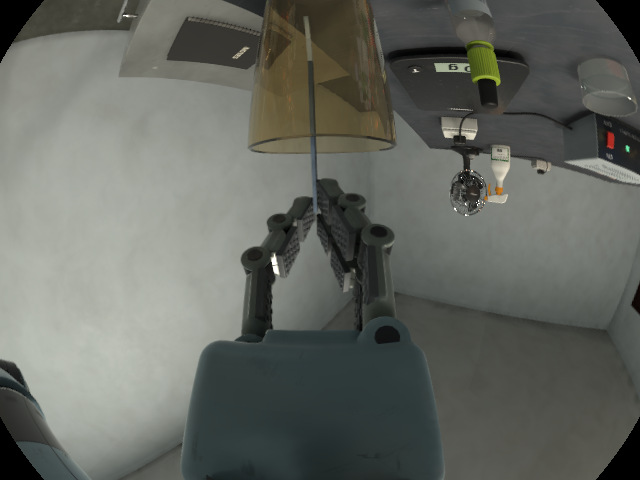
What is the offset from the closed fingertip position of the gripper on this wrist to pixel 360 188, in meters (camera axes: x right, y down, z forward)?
(0.538, -0.663, 2.679)

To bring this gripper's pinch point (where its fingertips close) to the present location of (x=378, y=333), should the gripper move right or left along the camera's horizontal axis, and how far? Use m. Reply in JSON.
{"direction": "right", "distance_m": 0.020}

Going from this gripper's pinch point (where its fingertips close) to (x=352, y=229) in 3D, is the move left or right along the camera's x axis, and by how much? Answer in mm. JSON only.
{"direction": "right", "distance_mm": 17}

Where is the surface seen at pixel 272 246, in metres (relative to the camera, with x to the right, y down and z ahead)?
(-0.024, 0.003, 0.107)

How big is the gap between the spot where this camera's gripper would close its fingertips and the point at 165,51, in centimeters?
49.6

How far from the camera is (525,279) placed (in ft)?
6.687

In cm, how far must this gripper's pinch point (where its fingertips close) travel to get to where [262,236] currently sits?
146.6

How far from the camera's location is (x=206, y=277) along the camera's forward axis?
1.202 metres

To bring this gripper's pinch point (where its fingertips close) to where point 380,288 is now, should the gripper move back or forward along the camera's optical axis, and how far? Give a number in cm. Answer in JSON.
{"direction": "back", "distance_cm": 7.3}

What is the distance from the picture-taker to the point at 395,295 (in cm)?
317.6

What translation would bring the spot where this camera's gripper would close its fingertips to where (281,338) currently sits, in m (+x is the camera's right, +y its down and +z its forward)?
(-0.008, 0.046, -0.085)

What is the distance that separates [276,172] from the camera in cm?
155.9

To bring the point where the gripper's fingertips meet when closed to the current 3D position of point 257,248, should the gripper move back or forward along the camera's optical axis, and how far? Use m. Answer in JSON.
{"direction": "back", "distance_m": 0.040}

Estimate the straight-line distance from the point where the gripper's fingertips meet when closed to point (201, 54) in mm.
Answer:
473

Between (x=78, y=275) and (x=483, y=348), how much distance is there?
344.0 centimetres

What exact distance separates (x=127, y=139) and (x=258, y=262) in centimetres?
115.3

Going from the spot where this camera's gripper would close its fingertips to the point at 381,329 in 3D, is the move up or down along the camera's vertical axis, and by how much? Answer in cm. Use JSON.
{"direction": "down", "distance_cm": 4.3}

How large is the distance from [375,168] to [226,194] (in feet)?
7.553

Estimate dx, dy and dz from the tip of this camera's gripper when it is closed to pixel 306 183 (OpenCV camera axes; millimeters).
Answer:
(-115, -475, 1731)

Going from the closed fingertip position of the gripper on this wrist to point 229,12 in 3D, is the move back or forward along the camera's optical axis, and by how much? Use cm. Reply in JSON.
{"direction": "forward", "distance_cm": 5.5}
